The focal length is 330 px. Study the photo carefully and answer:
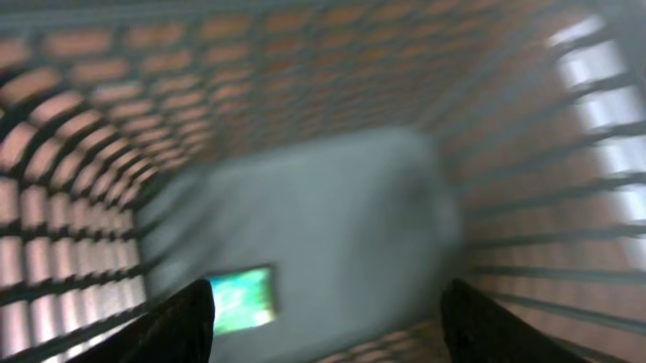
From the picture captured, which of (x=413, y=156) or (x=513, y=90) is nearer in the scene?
(x=513, y=90)

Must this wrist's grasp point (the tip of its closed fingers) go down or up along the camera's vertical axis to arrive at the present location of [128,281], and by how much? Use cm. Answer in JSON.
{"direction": "down", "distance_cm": 5.6}

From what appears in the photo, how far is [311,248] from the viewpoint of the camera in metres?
0.371

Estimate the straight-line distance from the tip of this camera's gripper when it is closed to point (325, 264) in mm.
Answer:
280

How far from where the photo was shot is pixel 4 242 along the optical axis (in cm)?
17.8

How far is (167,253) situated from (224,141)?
0.134m

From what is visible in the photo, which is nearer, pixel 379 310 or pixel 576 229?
pixel 576 229

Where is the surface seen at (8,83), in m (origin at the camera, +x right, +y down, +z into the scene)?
(-0.165, -0.052, 0.169)

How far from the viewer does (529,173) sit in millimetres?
311

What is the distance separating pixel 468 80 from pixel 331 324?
289mm

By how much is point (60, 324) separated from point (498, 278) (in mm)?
387

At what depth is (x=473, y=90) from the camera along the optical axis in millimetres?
328

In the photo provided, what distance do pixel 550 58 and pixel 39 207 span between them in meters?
0.381

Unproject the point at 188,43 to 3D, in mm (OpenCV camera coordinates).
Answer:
(-78, -79, 186)

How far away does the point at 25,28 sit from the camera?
0.493 feet

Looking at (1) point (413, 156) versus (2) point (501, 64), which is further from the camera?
(1) point (413, 156)

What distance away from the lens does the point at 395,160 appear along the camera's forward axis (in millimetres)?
415

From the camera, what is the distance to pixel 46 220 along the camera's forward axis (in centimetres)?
21.0

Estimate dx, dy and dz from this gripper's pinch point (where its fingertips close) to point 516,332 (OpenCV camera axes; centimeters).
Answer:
(4.0, -0.3, -2.9)

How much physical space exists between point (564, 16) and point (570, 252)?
0.191 m

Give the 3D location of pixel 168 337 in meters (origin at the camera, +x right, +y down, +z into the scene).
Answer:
(-0.035, 0.035, 0.073)

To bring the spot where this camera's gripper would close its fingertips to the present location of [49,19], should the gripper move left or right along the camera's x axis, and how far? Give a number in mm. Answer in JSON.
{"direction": "left", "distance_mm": 127}

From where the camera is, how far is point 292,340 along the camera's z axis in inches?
13.49

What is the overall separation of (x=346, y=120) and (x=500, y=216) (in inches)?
7.66

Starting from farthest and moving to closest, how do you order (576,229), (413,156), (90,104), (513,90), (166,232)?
(413,156)
(166,232)
(513,90)
(576,229)
(90,104)

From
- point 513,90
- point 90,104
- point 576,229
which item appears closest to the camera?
point 90,104

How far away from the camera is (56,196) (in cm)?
22.0
